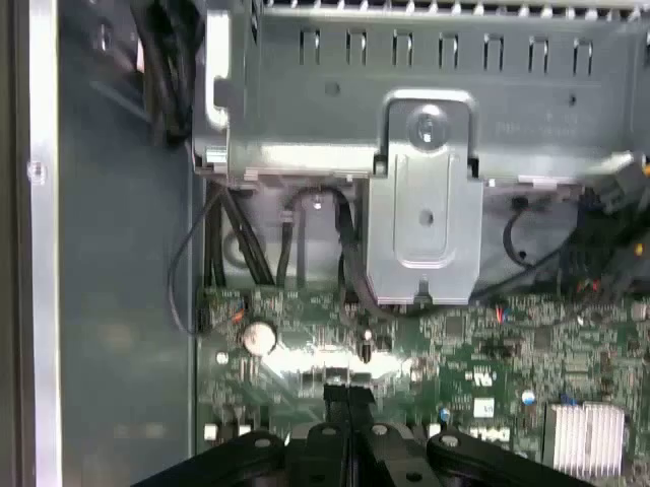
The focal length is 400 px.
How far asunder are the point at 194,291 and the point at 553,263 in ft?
0.76

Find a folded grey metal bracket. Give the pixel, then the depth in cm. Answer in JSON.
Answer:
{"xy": [425, 203], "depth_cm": 17.2}

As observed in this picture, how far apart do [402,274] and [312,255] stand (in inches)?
3.60

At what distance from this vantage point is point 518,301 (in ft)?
0.86

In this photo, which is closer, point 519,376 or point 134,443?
point 134,443

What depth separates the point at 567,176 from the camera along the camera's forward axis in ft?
0.57

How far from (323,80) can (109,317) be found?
12.3 centimetres

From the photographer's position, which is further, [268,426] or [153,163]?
[268,426]

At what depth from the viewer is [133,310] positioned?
0.538 feet

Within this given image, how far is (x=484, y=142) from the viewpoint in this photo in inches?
6.73

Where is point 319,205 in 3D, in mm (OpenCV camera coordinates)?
(-3, -26, 246)

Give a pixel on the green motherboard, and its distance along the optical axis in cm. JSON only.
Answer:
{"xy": [488, 355], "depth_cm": 26.2}

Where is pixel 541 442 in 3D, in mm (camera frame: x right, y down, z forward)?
(145, 130, 266)

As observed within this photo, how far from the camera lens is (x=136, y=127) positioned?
16.0 cm

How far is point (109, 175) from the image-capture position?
13.6 cm

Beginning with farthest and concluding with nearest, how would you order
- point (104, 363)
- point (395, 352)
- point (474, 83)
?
point (395, 352) → point (474, 83) → point (104, 363)

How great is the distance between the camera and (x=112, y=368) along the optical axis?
5.69 inches

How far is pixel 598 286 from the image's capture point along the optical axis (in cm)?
25.4

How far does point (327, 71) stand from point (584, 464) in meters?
0.29
